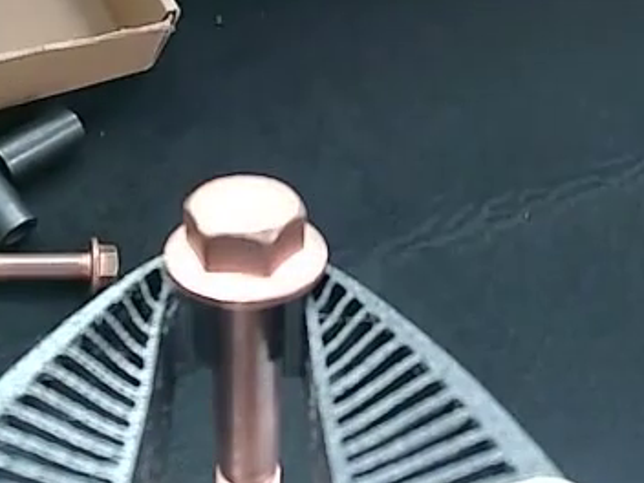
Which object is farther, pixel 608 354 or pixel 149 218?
pixel 608 354

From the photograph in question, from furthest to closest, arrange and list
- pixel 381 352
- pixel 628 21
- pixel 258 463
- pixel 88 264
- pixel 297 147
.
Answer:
pixel 628 21 → pixel 297 147 → pixel 88 264 → pixel 258 463 → pixel 381 352

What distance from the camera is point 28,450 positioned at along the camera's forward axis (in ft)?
0.298

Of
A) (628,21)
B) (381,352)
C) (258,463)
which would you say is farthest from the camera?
(628,21)

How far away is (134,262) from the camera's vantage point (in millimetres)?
320

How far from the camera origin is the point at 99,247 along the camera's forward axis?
0.992ft

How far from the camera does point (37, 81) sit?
0.313 metres

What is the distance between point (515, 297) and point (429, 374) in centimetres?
30.3

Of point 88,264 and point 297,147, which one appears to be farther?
point 297,147

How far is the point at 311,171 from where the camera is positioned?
375 mm

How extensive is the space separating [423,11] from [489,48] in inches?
1.76

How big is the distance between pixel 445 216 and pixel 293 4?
0.134m

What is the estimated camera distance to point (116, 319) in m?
0.114

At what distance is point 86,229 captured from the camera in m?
0.318

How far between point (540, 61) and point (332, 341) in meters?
0.412

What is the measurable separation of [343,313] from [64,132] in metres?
0.229

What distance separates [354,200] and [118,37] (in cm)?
12.9

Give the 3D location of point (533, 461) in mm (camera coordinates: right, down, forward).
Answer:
(22, 23, 89)

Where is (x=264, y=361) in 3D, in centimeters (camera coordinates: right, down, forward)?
(-0.8, 1.7, 12.3)

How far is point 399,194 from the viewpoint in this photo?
392mm

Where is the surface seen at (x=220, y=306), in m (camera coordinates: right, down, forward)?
(-0.014, 0.009, 0.115)

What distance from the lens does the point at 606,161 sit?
46.8 cm

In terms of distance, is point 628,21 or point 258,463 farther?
point 628,21
